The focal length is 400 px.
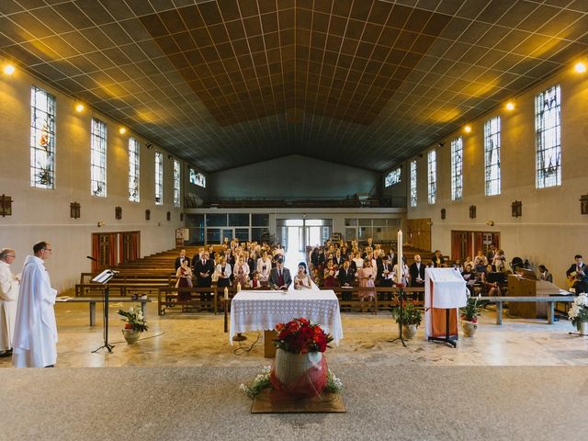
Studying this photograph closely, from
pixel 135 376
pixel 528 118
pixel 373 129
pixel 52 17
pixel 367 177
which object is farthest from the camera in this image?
pixel 367 177

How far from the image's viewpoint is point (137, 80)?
455 inches

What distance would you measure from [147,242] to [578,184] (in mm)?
15746

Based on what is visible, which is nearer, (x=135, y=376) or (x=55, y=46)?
(x=135, y=376)

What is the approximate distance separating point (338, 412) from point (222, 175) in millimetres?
28241

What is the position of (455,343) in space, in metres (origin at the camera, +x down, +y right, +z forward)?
(1.85, 2.43, 6.03)

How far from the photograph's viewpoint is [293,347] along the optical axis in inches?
110

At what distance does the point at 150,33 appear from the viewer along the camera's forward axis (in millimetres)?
9148

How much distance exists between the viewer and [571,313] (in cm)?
645

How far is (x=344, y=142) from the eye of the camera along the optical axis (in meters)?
22.9

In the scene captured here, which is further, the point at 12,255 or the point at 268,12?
the point at 268,12

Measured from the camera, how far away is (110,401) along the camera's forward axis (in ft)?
9.18

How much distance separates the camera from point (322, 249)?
1559 centimetres

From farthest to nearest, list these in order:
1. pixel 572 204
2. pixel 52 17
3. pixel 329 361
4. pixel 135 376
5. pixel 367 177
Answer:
pixel 367 177, pixel 572 204, pixel 52 17, pixel 329 361, pixel 135 376

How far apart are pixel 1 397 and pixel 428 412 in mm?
2983

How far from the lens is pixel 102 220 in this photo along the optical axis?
45.2 feet

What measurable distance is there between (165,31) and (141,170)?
8.87 m

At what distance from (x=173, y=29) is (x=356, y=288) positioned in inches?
281

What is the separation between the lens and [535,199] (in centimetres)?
1104

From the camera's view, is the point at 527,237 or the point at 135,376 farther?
the point at 527,237

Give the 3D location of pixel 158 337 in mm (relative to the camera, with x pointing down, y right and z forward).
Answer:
(1952, -2258, 6676)

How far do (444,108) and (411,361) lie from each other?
11.0 meters

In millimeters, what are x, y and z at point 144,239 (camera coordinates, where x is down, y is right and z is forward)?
(823, -6522, 17500)
